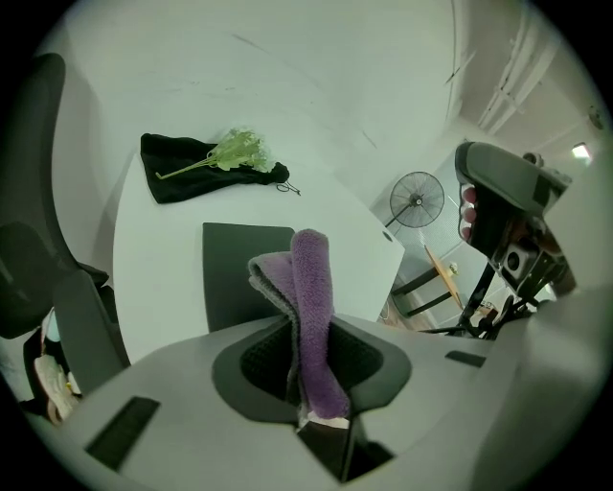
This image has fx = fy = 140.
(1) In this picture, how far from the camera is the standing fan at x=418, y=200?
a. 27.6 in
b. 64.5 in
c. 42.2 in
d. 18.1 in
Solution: b. 64.5 in
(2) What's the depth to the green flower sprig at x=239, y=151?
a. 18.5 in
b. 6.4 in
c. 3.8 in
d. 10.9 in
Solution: d. 10.9 in
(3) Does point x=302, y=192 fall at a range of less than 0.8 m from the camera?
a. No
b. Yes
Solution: b. Yes
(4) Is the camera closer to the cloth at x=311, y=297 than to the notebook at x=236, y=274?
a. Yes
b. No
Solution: a. Yes
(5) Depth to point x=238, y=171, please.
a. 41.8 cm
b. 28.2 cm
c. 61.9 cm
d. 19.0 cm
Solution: b. 28.2 cm
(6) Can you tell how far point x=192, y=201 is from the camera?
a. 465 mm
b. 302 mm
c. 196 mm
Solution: c. 196 mm
